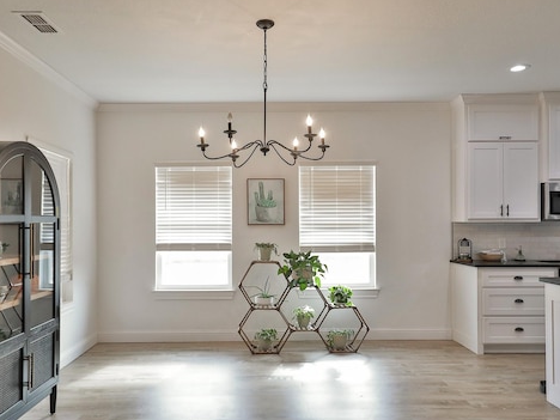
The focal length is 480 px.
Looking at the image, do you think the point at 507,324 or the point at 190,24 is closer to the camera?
the point at 190,24

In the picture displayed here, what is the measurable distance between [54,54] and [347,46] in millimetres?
2350

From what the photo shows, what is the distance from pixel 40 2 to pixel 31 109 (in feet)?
4.28

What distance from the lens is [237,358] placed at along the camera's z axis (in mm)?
4764

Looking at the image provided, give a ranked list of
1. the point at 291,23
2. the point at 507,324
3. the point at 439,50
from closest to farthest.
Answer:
the point at 291,23 → the point at 439,50 → the point at 507,324

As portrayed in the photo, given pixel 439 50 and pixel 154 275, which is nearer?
pixel 439 50

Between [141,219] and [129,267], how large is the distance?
22.3 inches

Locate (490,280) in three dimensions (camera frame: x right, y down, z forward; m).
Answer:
(2.17, 0.73, 4.89)

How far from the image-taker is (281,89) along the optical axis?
16.1ft

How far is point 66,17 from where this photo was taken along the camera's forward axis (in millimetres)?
3161

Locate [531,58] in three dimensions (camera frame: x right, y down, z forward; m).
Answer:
(2.11, -1.27, 3.98)

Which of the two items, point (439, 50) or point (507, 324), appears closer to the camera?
point (439, 50)

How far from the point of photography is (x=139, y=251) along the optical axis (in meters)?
5.50

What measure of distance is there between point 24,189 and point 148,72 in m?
1.77

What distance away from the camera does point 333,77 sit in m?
4.48

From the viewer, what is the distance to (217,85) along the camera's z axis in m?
4.73

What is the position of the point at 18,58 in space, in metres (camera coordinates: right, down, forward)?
(-2.05, -1.19, 3.78)

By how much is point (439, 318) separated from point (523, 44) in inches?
123

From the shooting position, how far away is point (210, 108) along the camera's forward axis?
551cm

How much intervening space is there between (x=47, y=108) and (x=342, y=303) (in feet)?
11.4

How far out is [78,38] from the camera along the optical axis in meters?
3.54

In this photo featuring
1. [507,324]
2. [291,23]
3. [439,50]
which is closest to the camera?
[291,23]

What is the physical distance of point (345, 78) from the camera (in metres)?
4.52
